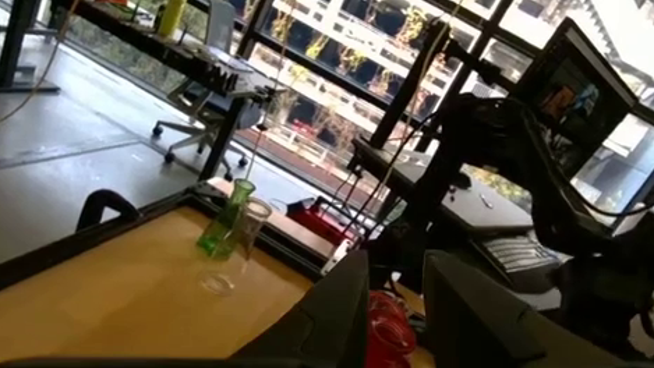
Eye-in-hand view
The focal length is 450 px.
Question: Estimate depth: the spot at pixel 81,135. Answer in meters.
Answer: 2.751

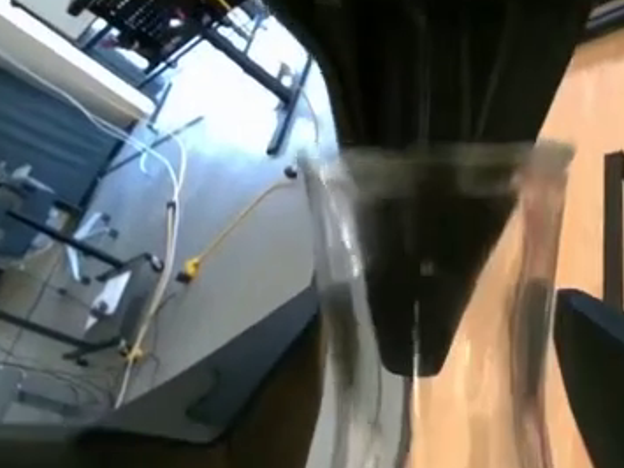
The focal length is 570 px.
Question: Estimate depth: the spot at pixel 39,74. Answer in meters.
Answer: 4.312

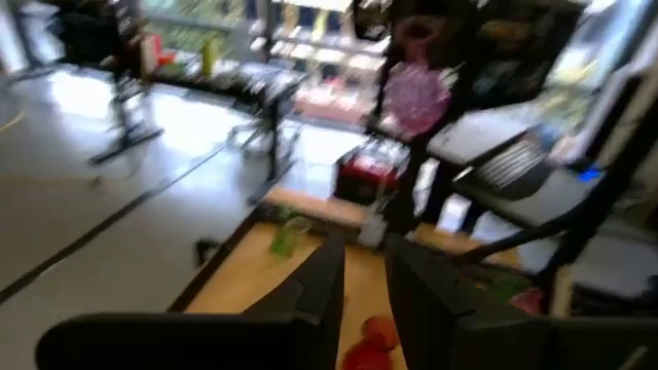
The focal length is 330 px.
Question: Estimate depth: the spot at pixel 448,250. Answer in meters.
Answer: 0.866

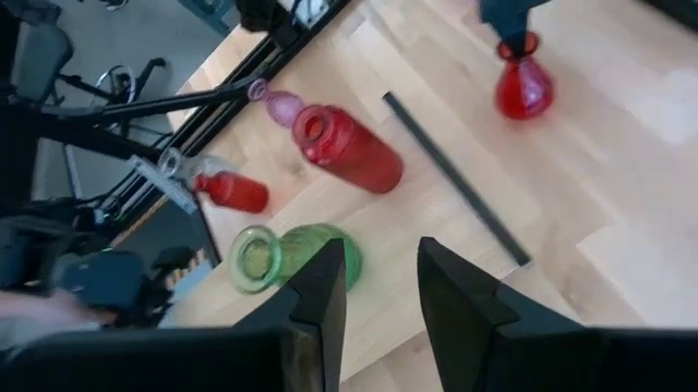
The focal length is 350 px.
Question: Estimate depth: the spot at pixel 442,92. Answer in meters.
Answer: 0.520

